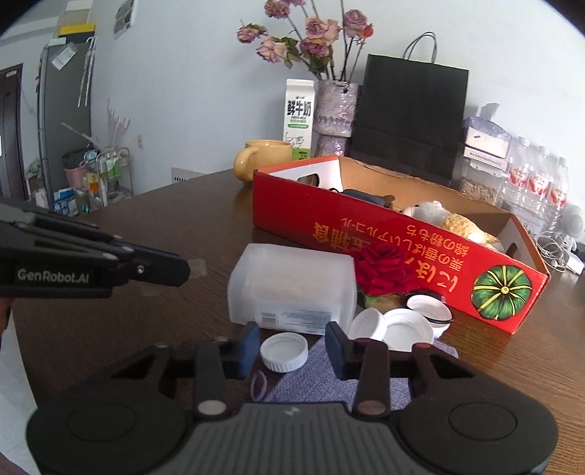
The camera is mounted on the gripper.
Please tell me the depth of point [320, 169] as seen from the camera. 16.3 inches
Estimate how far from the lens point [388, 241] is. 9.5 inches
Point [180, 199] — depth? 16.3 inches
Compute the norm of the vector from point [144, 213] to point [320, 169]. 11.1 inches
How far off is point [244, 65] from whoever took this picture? 30.9 inches
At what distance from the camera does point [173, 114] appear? 43.1 inches
